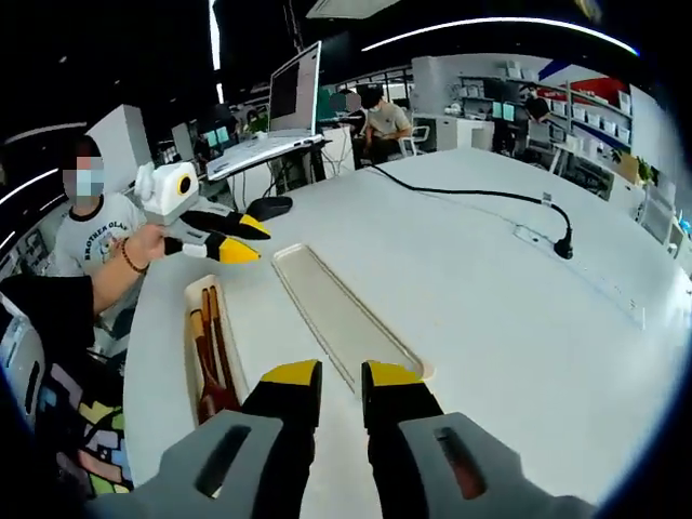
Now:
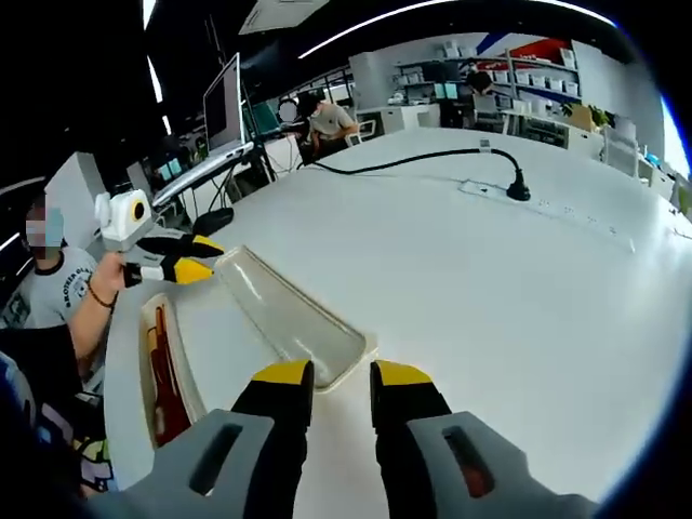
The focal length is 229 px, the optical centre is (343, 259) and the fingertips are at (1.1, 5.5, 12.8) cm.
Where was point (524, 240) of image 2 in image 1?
[561, 299]
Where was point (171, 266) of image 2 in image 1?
[216, 246]
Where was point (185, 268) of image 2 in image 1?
[230, 249]
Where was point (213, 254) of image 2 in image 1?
[260, 238]
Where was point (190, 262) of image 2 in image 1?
[236, 243]
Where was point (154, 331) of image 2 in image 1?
[198, 314]
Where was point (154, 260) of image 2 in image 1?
[198, 237]
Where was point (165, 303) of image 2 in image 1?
[215, 287]
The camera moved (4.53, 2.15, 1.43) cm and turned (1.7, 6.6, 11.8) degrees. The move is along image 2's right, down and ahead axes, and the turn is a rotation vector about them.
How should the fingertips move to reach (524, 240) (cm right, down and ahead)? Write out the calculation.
Match in image 1: (561, 299)
Lens distortion: too large to triangulate
Depth: about 17.7 cm
Right of the camera: about 18.4 cm
Down from the camera: about -1.9 cm
From the fingertips = (right, down, depth) - fingertips = (18.4, -1.9, 17.7) - (1.1, 5.5, 12.8) = (17.3, -7.4, 4.9) cm
Between the fingers? no
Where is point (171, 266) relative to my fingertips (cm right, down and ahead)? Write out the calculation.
Match in image 1: (216, 246)
Lens distortion: too large to triangulate
Depth: about 21.5 cm
Right of the camera: about -20.3 cm
Down from the camera: about 0.9 cm
From the fingertips = (right, down, depth) - fingertips = (-20.3, 0.9, 21.5) - (1.1, 5.5, 12.8) = (-21.4, -4.6, 8.7) cm
Between the fingers? no
